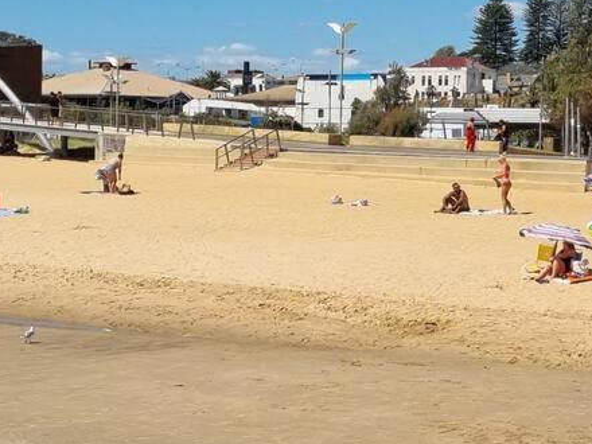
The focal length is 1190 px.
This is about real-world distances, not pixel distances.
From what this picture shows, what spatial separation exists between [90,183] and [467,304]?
2264cm

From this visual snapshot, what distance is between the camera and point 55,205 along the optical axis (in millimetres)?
31286

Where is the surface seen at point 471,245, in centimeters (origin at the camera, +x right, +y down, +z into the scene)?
(354, 48, 2400)

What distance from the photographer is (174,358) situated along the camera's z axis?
1468cm

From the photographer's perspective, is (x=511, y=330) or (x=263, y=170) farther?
(x=263, y=170)

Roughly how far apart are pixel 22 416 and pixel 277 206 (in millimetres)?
20491

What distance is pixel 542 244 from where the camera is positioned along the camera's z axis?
23.0m

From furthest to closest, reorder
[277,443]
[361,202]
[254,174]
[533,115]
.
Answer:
[533,115] > [254,174] > [361,202] > [277,443]

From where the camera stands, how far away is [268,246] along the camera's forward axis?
79.8 feet

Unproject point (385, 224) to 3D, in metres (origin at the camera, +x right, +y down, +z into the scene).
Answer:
(2.06, 0.05, 27.43)

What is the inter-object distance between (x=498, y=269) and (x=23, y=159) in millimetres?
32416

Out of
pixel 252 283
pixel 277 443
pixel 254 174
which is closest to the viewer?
pixel 277 443

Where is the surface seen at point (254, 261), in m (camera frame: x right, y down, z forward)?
(-0.78, 0.75, 22.58)

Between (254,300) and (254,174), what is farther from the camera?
(254,174)

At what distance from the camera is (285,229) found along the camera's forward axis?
89.0ft

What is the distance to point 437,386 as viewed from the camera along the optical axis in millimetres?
13049

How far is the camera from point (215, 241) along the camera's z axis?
25191 mm

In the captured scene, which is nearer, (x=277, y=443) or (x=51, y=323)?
(x=277, y=443)

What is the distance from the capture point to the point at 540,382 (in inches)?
532

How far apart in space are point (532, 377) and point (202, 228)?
14469 millimetres

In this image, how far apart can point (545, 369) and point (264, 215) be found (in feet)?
51.7

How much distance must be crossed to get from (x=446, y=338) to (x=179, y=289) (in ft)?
17.8

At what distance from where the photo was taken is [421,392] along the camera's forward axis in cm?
1274
